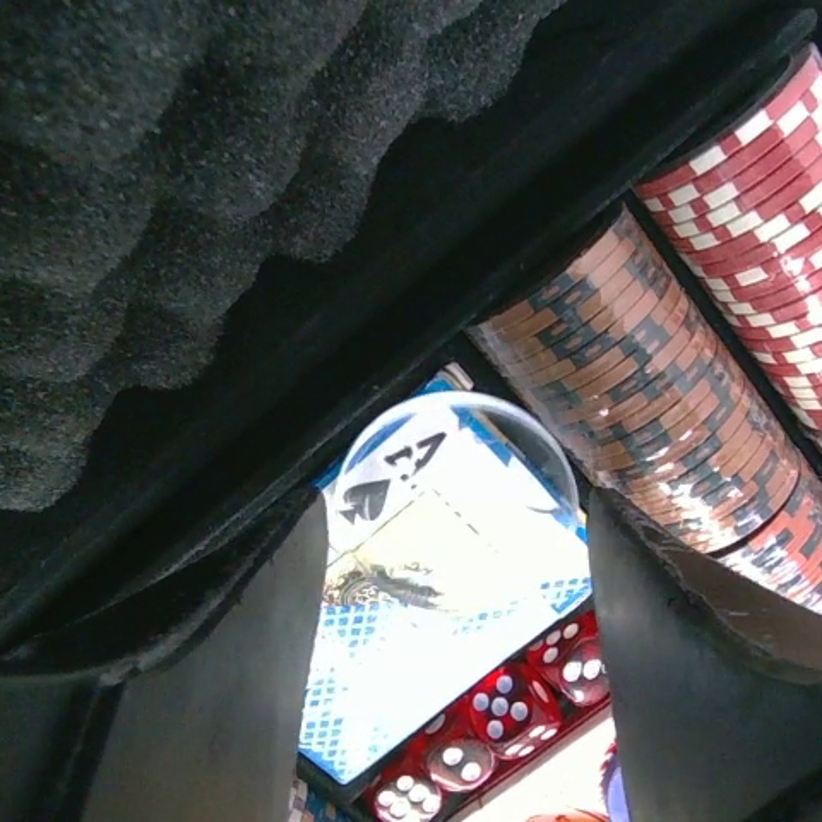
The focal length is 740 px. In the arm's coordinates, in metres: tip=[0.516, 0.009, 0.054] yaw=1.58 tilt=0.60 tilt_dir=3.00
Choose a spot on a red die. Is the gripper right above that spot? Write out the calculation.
Red die: pixel (511, 701)
Going straight down, the gripper lands at: (451, 486)
Error right in the image ≈ 0.015 m
Error up in the image ≈ -0.062 m
Image right, in the arm's axes = (cos(yaw), sin(yaw)) = (cos(1.58), sin(1.58)) = (-0.009, 1.000)
Image up, in the arm's axes = (-sin(yaw), cos(yaw)) = (-1.000, -0.009)
Move = error right × image right + error up × image up = 0.015 × (-0.009, 1.000) + (-0.062) × (-1.000, -0.009) = (0.062, 0.016) m
Target = tip + move = (0.516, 0.009) + (0.062, 0.016) = (0.578, 0.025) m
Distance to move = √(0.062² + 0.016²) = 0.064 m
Lined up (within 0.02 m)? 0.064 ≥ 0.02, so no
